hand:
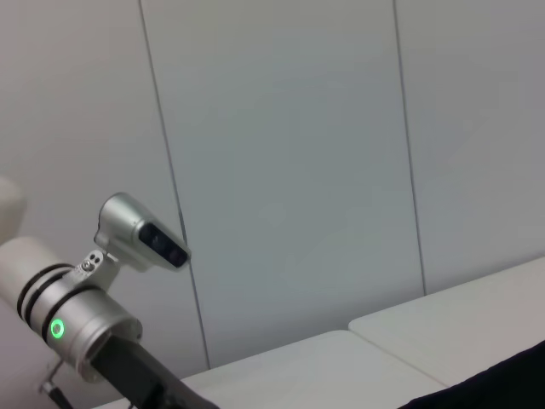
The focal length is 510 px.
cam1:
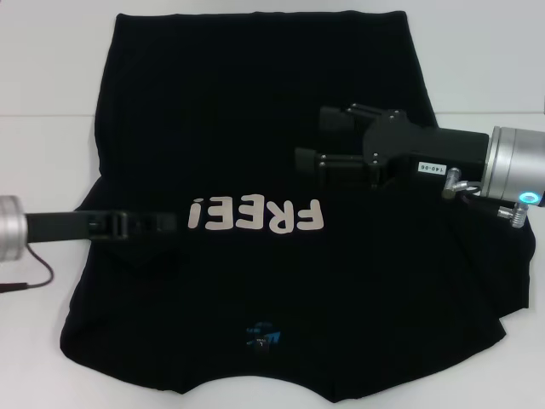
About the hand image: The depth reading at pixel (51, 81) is 68.5 cm.
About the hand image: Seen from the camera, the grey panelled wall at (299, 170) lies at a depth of 81.7 cm.
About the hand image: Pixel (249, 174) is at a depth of 79.1 cm.
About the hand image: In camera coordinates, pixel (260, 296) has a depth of 82.4 cm.
